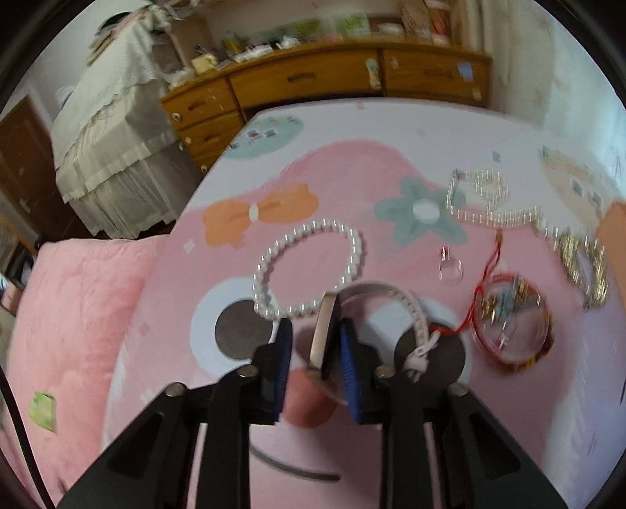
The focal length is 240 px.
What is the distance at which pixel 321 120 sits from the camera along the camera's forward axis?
27.6 cm

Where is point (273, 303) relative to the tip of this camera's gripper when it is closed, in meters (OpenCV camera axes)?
(-0.024, -0.011, 0.018)

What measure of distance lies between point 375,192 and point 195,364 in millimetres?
183

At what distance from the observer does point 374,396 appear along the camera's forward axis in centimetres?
6.9

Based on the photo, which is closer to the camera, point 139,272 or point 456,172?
point 456,172

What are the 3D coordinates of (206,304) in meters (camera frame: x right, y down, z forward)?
(-0.075, 0.028, 0.159)

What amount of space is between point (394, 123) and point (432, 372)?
0.878 ft

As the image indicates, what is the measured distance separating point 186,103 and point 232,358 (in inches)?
37.94

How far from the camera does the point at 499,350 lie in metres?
0.100

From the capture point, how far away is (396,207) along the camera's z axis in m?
0.169

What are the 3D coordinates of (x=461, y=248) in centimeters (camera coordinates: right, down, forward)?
(10.1, -1.2, 14.0)

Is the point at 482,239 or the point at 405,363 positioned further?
the point at 482,239

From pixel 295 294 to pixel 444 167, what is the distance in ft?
0.572

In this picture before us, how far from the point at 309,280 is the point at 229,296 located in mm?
57

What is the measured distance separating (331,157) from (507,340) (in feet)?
0.703

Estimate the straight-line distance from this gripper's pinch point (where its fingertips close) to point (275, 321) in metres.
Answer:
0.025

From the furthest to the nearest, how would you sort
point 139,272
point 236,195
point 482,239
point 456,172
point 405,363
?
1. point 139,272
2. point 236,195
3. point 456,172
4. point 482,239
5. point 405,363

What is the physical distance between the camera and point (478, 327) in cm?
11.0

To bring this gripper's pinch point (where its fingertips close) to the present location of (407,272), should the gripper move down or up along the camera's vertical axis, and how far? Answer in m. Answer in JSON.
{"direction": "up", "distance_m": 0.030}

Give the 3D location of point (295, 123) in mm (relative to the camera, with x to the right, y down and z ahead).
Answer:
(-22, -191, 285)

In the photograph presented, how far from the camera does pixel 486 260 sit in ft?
0.428

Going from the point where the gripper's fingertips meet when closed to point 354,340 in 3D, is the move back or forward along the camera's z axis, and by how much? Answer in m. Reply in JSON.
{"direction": "back", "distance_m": 0.031}

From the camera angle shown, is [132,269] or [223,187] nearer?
[223,187]

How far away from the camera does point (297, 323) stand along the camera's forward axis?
139 millimetres

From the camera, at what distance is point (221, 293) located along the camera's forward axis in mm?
162

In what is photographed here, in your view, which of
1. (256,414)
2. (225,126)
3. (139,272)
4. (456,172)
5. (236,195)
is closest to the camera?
(256,414)

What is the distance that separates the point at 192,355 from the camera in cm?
14.0
